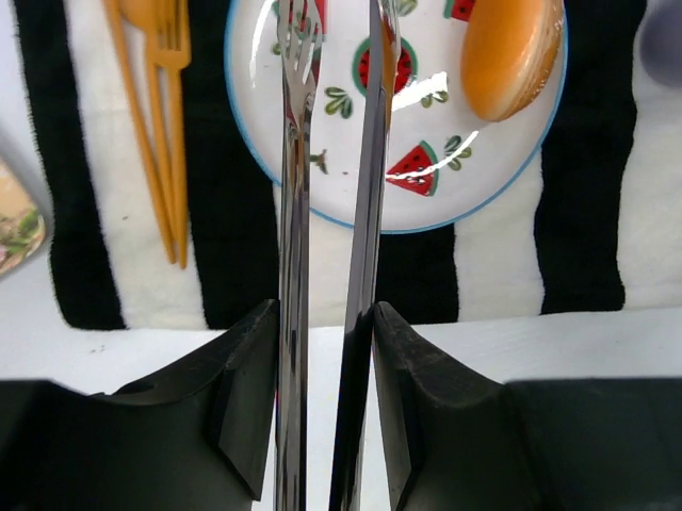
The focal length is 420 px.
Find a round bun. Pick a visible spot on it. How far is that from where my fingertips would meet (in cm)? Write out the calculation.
Where the fingertips would meet: pixel (327, 306), depth ≈ 14.9 cm
Round bun: pixel (513, 37), depth ≈ 21.1 cm
Ahead = object depth - fingertip depth = 21.1 - 14.9 = 6.2 cm
Right of the fingertips ≈ 9.2 cm
Down from the fingertips ≈ -13.0 cm
Total distance = sqrt(ahead^2 + right^2 + down^2) = sqrt(6.2^2 + 9.2^2 + (-13.0)^2) = 17.1 cm
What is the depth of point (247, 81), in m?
0.258
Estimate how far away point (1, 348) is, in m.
0.319
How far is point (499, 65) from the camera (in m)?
0.218
